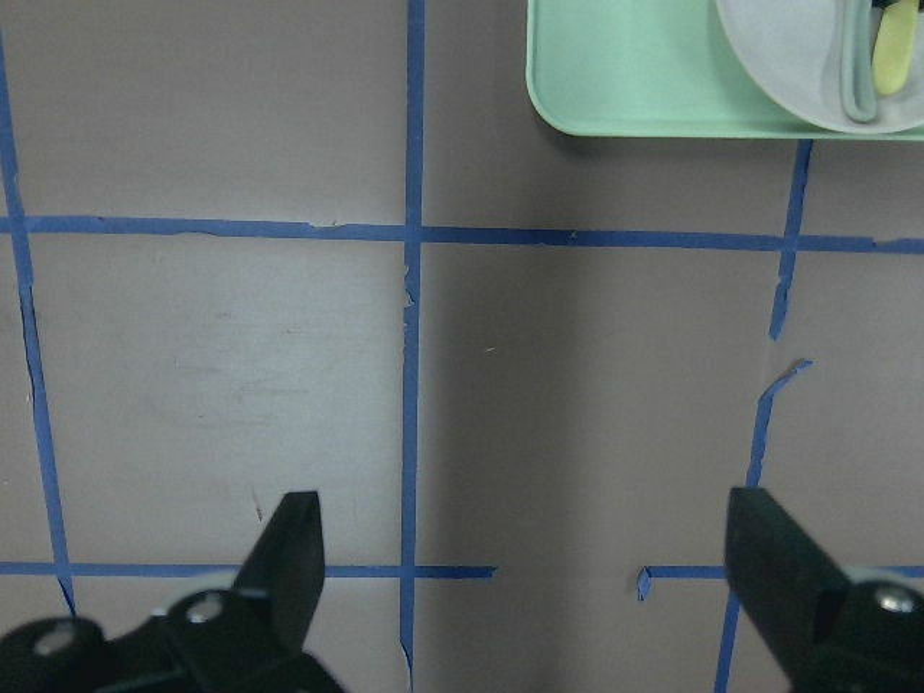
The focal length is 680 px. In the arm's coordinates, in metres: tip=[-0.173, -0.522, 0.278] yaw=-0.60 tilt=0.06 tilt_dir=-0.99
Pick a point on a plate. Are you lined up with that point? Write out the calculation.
Plate: at (784, 42)
Where the gripper would land: (475, 306)
Error right in the picture: about 0.182 m
Error up in the picture: about 0.152 m
Picture right, in the arm's axes = (cos(yaw), sin(yaw)) = (cos(-0.60), sin(-0.60)) = (0.825, -0.565)
Picture up, in the arm's axes = (-sin(yaw), cos(yaw)) = (0.565, 0.825)
Move = error right * picture right + error up * picture up = 0.182 * (0.825, -0.565) + 0.152 * (0.565, 0.825) = (0.236, 0.023) m
Target = tip + move = (-0.173, -0.522) + (0.236, 0.023) = (0.063, -0.499) m
Length of the move = sqrt(0.236^2 + 0.023^2) = 0.237 m
Lined up (within 0.02 m)? 0.237 >= 0.02, so no
